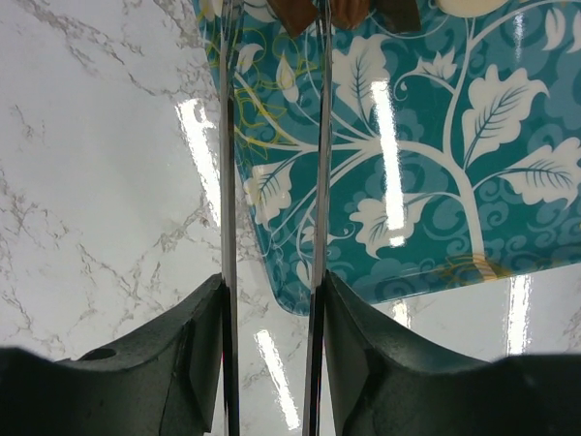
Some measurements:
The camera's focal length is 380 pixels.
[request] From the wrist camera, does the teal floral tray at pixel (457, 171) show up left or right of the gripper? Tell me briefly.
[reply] I'd say right.
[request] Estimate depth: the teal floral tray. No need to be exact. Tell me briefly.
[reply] 9 inches or so.
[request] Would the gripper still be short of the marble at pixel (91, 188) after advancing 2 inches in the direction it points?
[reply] yep
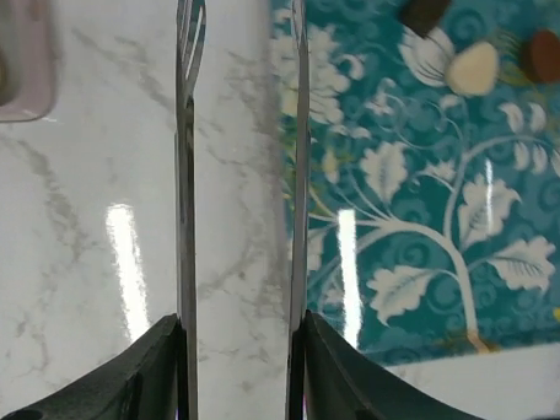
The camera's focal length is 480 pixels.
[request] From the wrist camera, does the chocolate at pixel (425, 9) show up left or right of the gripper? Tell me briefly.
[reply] I'd say right.
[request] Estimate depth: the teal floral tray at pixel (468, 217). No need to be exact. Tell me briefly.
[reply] 14 inches or so.
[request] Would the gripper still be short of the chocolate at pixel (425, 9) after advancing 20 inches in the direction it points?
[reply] nope
